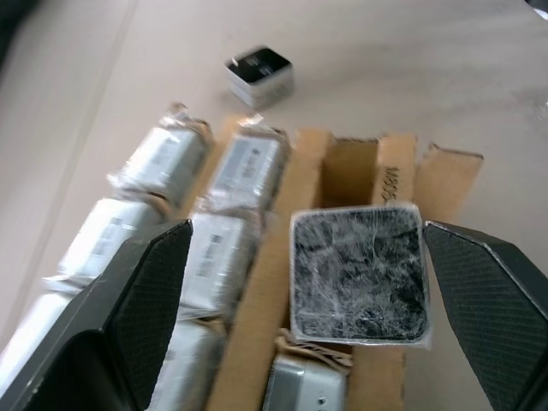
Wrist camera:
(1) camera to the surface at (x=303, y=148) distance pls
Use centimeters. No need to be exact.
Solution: The depth is 17 cm.
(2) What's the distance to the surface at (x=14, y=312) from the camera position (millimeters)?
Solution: Roughly 168 mm from the viewpoint.
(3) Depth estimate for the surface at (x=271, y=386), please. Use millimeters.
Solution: Its depth is about 101 mm.
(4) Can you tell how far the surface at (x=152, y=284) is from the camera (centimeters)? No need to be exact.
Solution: Approximately 7 cm.
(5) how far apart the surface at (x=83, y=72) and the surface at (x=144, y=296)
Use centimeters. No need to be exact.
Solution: 31 cm or so.
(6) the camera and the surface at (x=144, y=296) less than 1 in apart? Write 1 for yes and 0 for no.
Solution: 0
